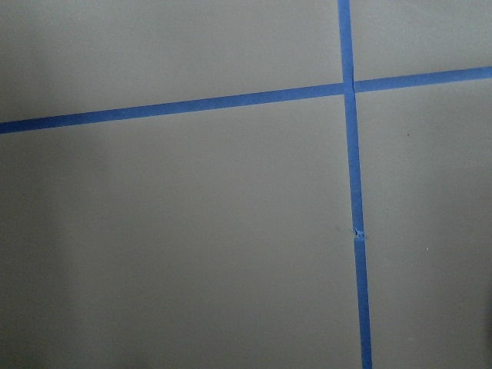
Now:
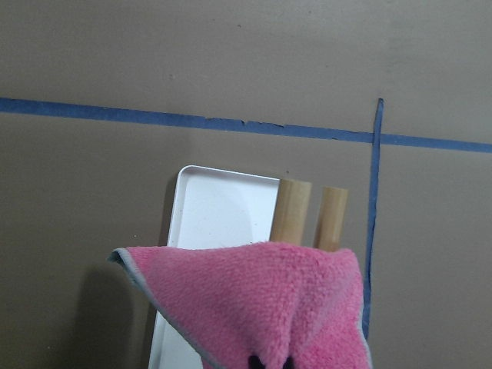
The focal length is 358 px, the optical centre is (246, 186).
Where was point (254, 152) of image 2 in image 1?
out of view
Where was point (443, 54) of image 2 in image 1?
out of view
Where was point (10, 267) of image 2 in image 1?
[464, 201]
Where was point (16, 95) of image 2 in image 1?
[462, 66]
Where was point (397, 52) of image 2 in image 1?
out of view
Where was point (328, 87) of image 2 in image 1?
out of view
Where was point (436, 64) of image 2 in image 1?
out of view
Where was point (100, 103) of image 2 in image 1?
out of view
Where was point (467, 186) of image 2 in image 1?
out of view
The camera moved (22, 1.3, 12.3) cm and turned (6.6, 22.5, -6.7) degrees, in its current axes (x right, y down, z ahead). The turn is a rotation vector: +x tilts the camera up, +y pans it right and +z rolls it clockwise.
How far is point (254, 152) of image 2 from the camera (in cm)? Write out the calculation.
Same point in image 1: out of view, so can't triangulate
Depth by eye ≈ 30.5 cm
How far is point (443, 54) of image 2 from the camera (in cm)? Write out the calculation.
Same point in image 1: out of view, so can't triangulate
Depth by eye ≈ 36.6 cm
